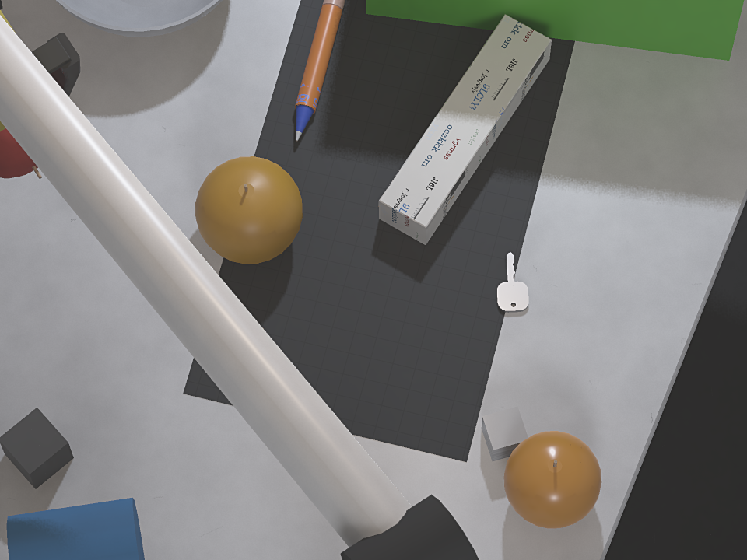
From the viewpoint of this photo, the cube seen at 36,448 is 212 cm away.
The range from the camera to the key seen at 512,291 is 220 cm.
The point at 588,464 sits 209 cm from the camera.
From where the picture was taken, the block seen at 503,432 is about 213 cm away.
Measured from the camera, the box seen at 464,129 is 221 cm away.
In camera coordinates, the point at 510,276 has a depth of 220 cm.
